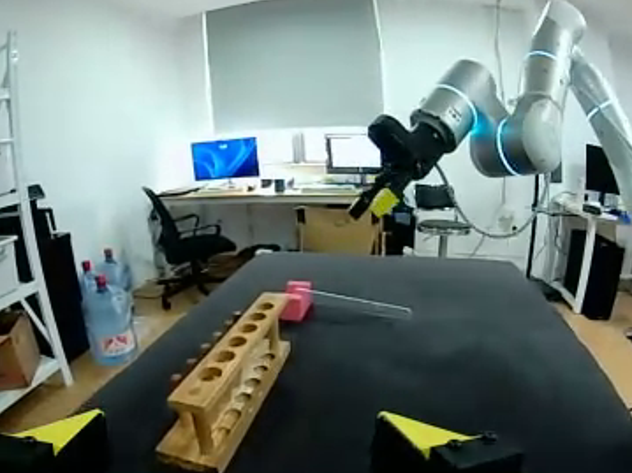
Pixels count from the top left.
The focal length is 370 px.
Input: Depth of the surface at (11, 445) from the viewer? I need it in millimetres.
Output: 53mm from the camera.
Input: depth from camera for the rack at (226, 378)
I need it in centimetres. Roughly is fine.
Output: I'd estimate 29cm.
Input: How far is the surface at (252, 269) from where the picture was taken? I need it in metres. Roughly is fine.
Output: It's 0.87m away.
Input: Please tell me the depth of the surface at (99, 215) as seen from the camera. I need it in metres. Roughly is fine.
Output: It's 2.30m away.
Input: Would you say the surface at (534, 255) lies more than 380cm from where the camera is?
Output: No.
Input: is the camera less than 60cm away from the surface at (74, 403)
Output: No.
